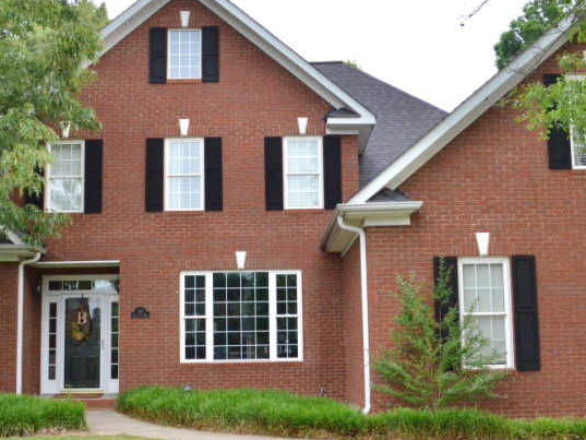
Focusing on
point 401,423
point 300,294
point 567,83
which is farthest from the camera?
point 300,294

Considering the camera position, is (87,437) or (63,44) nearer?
(87,437)

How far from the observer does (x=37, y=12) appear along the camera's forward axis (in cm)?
1510

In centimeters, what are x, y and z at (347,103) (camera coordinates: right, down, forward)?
(109, -232, 1744)

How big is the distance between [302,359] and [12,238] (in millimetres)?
5925

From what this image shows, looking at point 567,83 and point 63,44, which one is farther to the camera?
point 63,44

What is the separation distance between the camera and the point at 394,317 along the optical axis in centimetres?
1353

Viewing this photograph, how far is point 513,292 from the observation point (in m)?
13.8

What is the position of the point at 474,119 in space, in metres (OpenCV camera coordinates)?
(2.91, -1.61, 14.07)

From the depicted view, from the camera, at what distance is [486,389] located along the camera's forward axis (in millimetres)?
12963

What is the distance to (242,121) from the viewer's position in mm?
17851

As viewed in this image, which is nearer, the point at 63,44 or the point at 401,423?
the point at 401,423

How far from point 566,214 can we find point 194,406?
6699mm

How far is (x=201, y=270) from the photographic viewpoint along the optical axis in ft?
57.0

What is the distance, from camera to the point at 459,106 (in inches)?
540

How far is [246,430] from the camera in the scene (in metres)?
12.8

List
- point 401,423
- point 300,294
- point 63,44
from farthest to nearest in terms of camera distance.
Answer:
point 300,294
point 63,44
point 401,423

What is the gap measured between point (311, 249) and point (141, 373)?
4.13 m

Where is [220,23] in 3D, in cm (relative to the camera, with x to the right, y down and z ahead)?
(-149, -405, 1818)

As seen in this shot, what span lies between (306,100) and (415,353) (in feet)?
21.7

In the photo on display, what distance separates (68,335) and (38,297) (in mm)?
1001

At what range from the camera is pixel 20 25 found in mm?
14582

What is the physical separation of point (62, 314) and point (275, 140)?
5735mm
